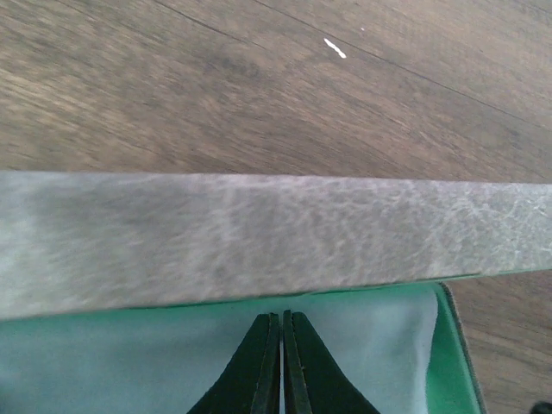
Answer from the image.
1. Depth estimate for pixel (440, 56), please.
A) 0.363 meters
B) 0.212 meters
B)
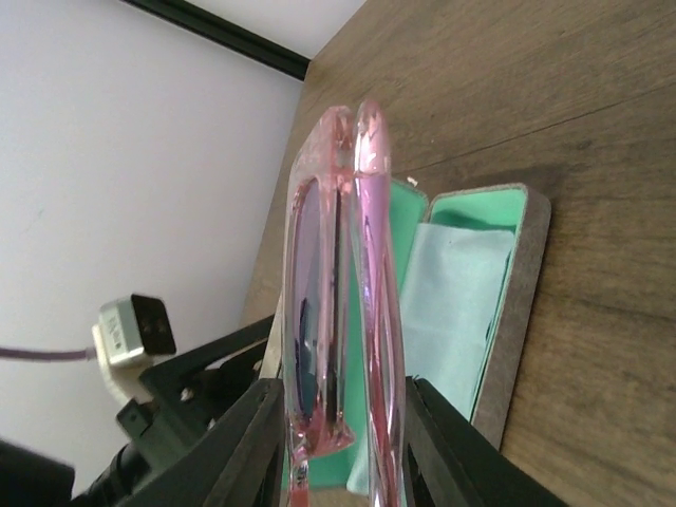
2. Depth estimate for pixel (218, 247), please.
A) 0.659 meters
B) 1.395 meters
A)
